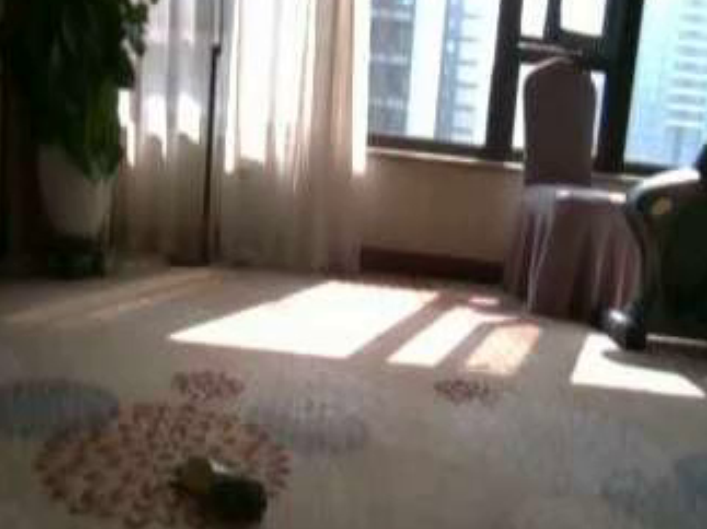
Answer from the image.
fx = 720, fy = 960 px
Q: How much farther than the surface at <686, 409> is the surface at <532, 202> from the camera in m? Format: JSON
A: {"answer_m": 1.21}
Q: Looking at this photo, is the surface at <145, 394> or the surface at <287, 510> farther from where the picture was taken? Format: JSON
A: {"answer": "surface at <145, 394>"}
Q: Looking at this photo, is the surface at <434, 497> or the surface at <303, 119> farther from where the picture was taken? Format: JSON
A: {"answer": "surface at <303, 119>"}
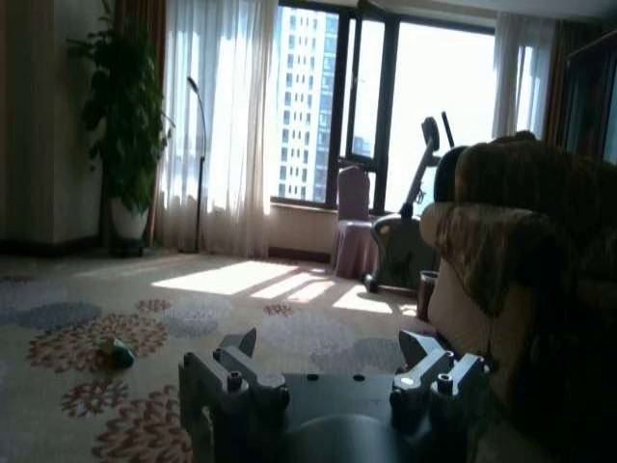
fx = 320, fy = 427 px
Q: How much farther than the surface at <122, 51> is the surface at <408, 65> from the camera in m? Format: JSON
A: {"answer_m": 1.02}
Q: Looking at this photo, is the surface at <438, 68> or the surface at <25, 386> farther from where the picture was taken? Format: JSON
A: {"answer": "surface at <438, 68>"}
Q: Looking at this photo, is the surface at <310, 230> or the surface at <576, 177> farther from where the picture was taken? Format: JSON
A: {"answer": "surface at <310, 230>"}
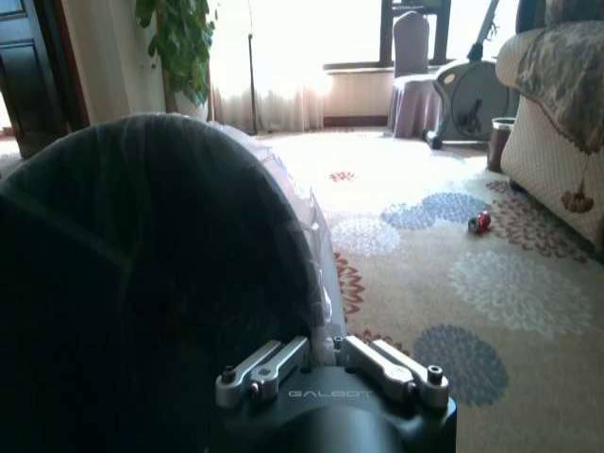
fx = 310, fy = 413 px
Q: How much farther than the surface at <346, 190> is the surface at <515, 93> from the camera in m? Format: JSON
A: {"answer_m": 0.58}
Q: Looking at this photo, is the surface at <183, 61> or the surface at <583, 46> farther from where the picture was taken? Format: JSON
A: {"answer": "surface at <183, 61>"}
Q: Looking at this photo, is the surface at <453, 377> or the surface at <354, 298> farther from where the picture was taken? Format: JSON
A: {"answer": "surface at <354, 298>"}
